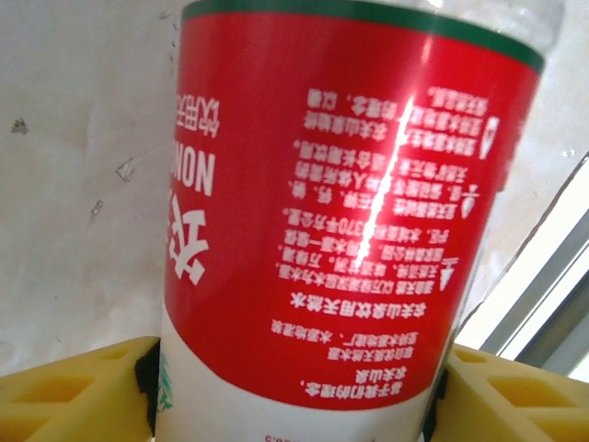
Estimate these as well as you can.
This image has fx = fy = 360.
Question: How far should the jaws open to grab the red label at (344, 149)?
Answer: 2.1 in

